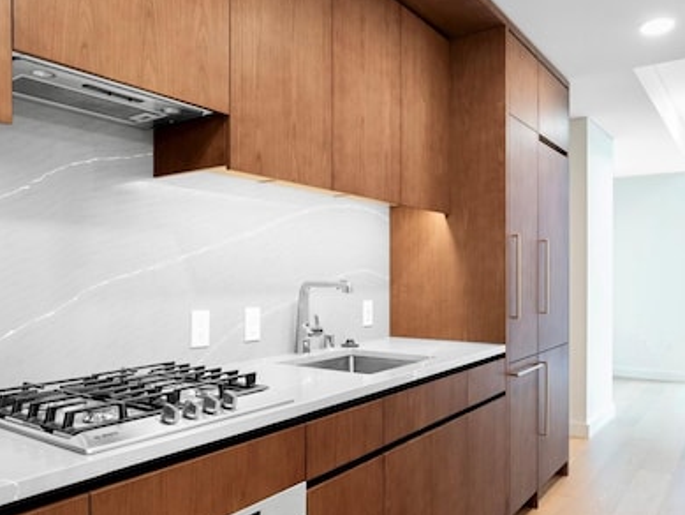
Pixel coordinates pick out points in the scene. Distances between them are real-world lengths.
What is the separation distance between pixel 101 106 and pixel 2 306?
592 mm

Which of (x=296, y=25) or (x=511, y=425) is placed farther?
(x=511, y=425)

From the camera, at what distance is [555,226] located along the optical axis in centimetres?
370

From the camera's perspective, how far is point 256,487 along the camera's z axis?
4.65ft

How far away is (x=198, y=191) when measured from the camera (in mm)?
2129

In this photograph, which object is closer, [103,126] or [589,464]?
[103,126]

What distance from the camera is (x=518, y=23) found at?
3.13 meters

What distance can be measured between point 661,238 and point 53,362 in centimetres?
771

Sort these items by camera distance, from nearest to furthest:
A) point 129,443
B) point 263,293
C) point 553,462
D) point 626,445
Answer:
point 129,443 < point 263,293 < point 553,462 < point 626,445

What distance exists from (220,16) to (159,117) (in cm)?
33

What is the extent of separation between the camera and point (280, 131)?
1974mm

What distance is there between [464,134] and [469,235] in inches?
19.5

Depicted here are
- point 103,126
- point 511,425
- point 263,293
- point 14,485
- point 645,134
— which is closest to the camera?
point 14,485

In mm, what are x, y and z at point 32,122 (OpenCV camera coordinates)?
(-825, -357, 1637)

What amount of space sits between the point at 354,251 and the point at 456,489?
3.79 feet

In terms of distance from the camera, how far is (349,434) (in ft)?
5.77

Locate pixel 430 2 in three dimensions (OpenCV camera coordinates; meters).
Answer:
(0.38, -1.10, 2.74)

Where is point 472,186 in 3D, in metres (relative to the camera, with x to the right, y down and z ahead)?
(0.63, -0.35, 3.07)

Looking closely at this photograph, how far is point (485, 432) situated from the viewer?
2691 mm

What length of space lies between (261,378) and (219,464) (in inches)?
24.9

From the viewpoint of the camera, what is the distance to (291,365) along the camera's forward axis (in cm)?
225

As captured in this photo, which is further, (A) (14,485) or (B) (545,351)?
(B) (545,351)

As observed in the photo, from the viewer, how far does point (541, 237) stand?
3.47 m
